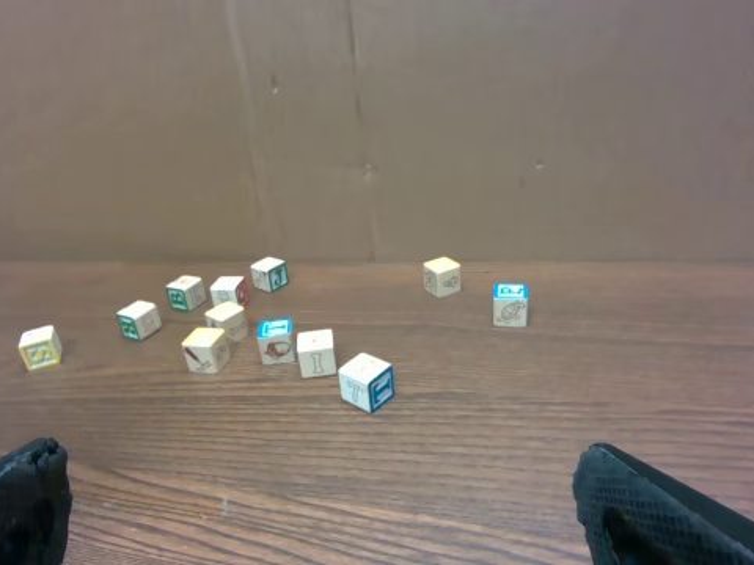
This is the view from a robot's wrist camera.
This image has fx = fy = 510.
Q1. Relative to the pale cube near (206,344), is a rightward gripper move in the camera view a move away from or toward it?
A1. away from

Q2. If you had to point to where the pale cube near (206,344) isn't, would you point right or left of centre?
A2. right

